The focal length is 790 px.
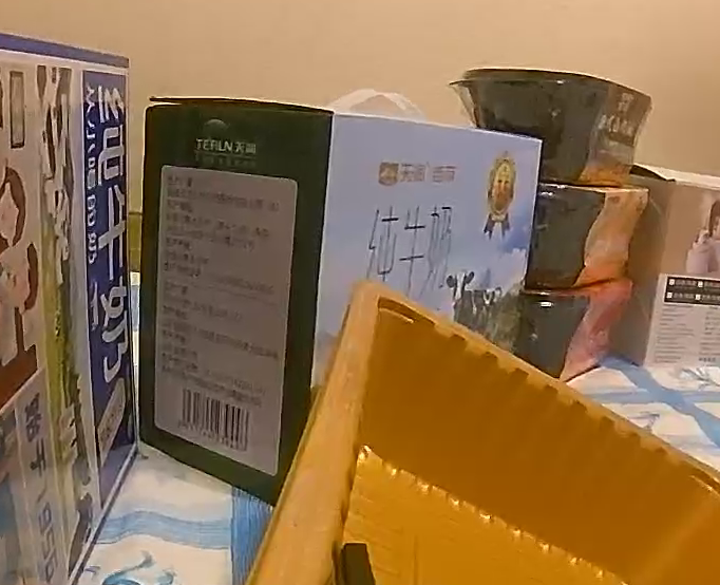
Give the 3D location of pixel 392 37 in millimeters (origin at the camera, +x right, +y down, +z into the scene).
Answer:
(53, -405, 1205)

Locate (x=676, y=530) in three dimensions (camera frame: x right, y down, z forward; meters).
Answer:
(0.148, 0.107, 0.332)

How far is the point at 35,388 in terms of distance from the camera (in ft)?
0.854

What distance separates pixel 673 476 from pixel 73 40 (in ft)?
3.640

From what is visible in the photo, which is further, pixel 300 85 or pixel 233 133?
pixel 300 85

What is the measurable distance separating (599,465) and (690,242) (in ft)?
1.422

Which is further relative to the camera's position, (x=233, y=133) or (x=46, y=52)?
(x=233, y=133)

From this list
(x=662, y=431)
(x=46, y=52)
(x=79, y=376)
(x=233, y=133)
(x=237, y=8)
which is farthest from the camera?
(x=237, y=8)

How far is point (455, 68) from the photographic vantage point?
1230 millimetres

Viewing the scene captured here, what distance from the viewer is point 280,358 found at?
38.0 cm

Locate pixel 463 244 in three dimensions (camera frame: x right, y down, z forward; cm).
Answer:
(6.4, -3.0, 48.4)

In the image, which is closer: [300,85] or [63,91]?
[63,91]

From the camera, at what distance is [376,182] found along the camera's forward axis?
1.265 ft

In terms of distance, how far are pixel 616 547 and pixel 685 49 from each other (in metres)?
1.165

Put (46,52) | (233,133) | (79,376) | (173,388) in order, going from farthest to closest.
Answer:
1. (173,388)
2. (233,133)
3. (79,376)
4. (46,52)

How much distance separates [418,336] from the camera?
329 millimetres

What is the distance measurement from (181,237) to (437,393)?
163 mm

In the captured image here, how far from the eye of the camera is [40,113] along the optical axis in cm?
25.4

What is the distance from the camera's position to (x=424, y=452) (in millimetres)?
338

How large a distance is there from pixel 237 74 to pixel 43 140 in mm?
977

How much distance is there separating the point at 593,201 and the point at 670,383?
187 millimetres

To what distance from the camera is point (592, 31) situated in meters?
1.236

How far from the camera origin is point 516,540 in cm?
33.4
